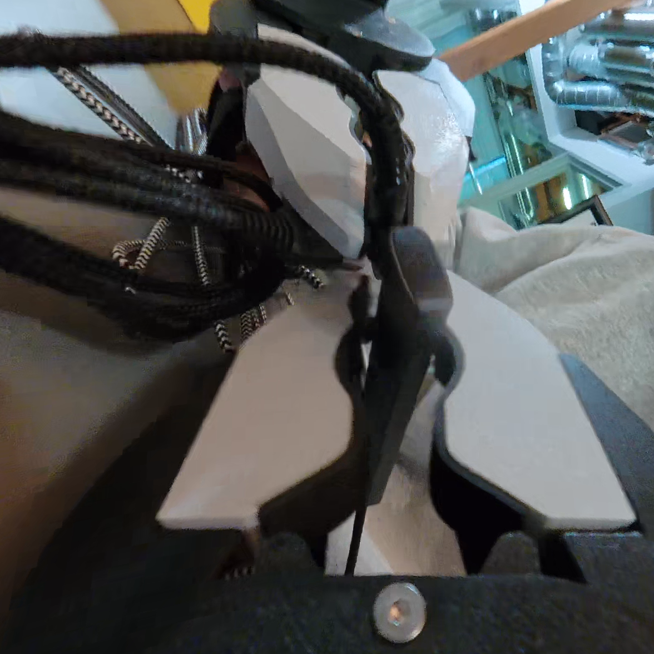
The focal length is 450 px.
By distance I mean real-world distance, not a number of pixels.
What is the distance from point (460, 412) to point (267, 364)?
40 mm

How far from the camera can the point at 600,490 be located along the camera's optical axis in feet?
0.20

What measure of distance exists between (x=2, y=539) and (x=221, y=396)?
4.4 centimetres

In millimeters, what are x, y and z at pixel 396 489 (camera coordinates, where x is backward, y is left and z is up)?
(-326, -55, -117)

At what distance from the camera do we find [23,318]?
114 millimetres

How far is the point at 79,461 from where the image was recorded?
111mm

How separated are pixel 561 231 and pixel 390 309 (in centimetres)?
39.2

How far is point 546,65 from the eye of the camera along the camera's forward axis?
3.48 meters

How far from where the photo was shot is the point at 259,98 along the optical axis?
116mm

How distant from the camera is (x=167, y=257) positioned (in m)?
0.17

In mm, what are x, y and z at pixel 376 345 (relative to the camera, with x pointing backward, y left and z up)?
(-105, -13, -4)

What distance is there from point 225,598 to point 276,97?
106mm

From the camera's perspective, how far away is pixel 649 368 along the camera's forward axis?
304mm

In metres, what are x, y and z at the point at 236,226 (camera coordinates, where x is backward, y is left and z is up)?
(-0.094, 0.017, 0.020)

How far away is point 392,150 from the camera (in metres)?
0.09

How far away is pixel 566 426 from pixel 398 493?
274 mm

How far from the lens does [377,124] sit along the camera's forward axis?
8.8 cm
